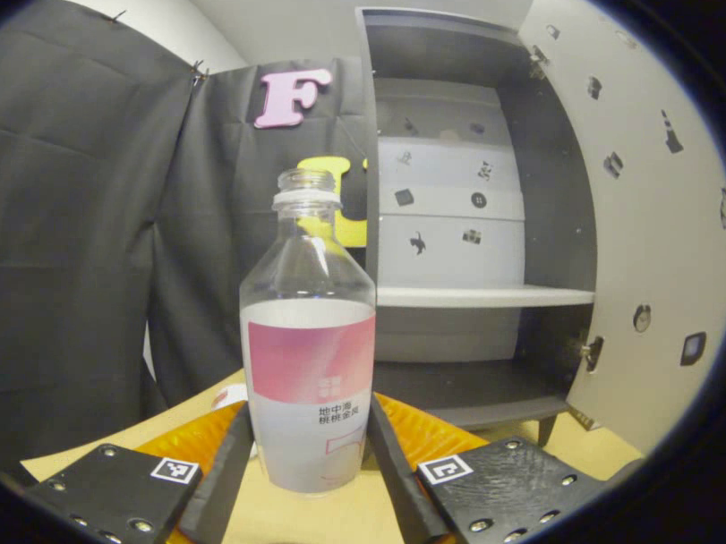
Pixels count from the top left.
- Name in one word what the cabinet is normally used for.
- Storage
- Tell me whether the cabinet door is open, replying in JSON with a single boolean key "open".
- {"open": true}
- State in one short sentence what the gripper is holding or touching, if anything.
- The gripper is holding a clear plastic bottle with a pink and white label.
- Which one is closer to the lens, the dark bottom board @ (464,386) or the white shelf @ (482,295), in this image?
- The white shelf.
